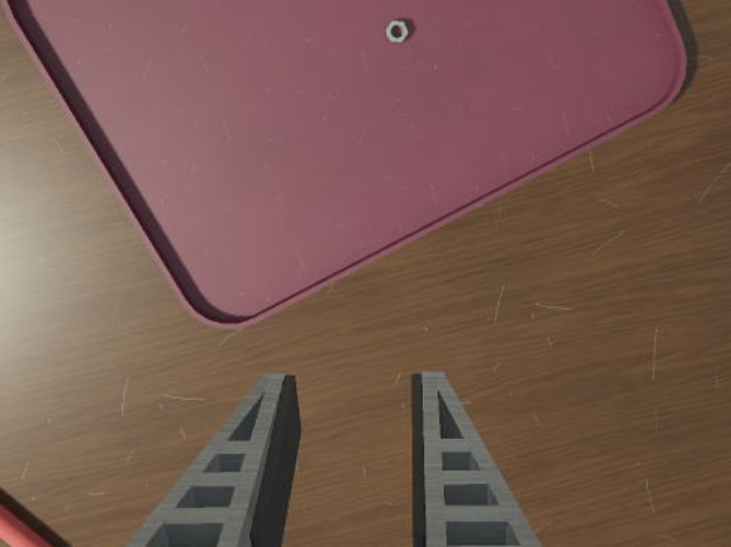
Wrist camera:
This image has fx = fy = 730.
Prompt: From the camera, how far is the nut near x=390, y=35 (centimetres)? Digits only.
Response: 35.1

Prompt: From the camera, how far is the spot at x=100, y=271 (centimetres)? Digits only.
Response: 38.4

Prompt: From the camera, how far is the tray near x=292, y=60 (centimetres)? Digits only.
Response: 35.8

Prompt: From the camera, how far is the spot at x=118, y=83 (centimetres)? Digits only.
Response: 35.8

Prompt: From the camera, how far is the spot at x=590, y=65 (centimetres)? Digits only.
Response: 36.2

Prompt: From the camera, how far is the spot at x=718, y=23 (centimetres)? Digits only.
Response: 36.2

